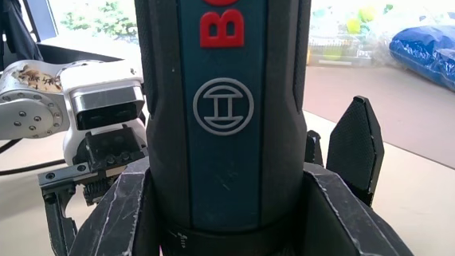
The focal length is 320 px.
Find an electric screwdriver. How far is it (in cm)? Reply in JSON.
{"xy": [224, 7], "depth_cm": 5.8}
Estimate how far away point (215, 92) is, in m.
0.061
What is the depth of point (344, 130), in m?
0.175
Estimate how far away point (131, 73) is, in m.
0.203
